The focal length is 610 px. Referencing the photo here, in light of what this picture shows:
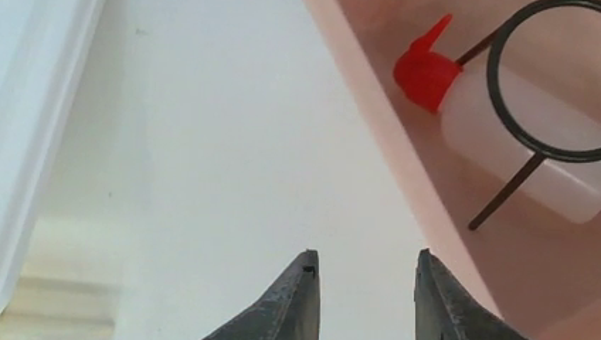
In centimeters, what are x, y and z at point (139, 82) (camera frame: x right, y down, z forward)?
(-10.8, -5.9, 43.6)

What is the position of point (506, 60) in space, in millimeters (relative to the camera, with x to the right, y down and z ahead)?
(140, -75, 404)

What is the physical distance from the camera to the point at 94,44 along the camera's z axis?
17.55 inches

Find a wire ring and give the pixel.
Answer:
(493, 77)

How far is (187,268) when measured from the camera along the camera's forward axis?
0.407 metres

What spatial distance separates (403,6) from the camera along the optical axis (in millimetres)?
416

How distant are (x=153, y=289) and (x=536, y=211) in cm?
25.4

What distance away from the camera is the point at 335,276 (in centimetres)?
39.4

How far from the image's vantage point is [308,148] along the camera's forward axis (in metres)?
0.413

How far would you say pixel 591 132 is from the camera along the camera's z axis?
1.106ft

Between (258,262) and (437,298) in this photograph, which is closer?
(437,298)

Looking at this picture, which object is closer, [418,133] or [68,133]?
[418,133]

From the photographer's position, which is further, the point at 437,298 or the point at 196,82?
the point at 196,82

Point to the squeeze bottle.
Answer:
(577,189)

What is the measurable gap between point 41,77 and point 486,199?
281mm

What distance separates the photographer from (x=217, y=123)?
424 mm

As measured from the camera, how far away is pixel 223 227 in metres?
0.409

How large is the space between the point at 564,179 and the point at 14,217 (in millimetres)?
298

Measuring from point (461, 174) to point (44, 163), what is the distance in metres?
0.249
